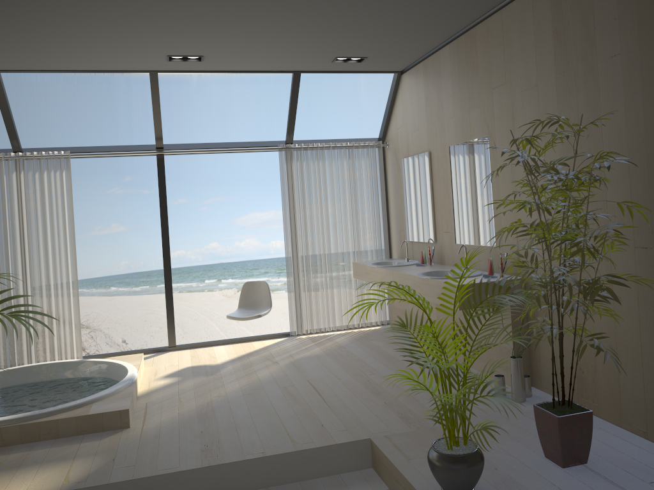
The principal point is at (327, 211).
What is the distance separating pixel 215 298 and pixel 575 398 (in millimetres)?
13436

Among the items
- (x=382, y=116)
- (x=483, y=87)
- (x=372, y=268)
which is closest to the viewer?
(x=483, y=87)

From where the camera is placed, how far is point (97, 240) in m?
15.1

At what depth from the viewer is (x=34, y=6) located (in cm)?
358

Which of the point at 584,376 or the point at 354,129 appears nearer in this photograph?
the point at 584,376

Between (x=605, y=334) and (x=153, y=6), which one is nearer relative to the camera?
(x=605, y=334)

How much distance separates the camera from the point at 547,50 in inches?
143

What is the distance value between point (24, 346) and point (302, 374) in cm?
281

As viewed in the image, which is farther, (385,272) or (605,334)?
(385,272)

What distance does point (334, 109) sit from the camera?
1645cm

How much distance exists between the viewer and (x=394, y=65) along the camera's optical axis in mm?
5636

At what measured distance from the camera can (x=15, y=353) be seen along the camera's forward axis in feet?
17.7

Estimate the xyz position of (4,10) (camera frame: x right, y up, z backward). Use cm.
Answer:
(-206, 129, -362)

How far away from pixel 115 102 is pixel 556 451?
15.0 m

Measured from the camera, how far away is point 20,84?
14.2 metres

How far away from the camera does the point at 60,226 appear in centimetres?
553

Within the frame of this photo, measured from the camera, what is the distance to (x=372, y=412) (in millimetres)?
3705

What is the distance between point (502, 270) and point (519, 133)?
990 millimetres

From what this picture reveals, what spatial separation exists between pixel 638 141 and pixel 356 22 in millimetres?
2204

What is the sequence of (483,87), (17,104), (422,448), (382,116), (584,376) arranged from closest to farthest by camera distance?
(422,448) < (584,376) < (483,87) < (17,104) < (382,116)

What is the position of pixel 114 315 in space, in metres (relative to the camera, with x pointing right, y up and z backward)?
(-5.73, -2.81, -15.20)

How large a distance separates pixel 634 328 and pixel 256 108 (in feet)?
46.7

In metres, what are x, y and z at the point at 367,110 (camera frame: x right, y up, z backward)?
(1.18, 2.94, -16.42)
